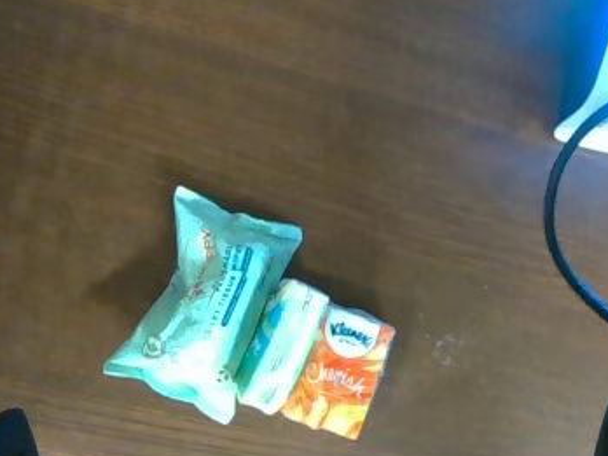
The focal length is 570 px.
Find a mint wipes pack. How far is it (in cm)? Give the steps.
Position in the image: (182, 352)
Edges: (166, 396), (241, 213)
Span in the image = sqrt((241 - 166)^2 + (396 - 213)^2) = 198 px
Physical span: about 11.8 cm
Depth = focal length * physical span / span in the image = 570 * 11.8 / 198 = 34.0 cm
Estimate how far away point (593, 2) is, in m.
0.418
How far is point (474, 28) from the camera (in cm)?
40.6
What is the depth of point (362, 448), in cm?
37.6
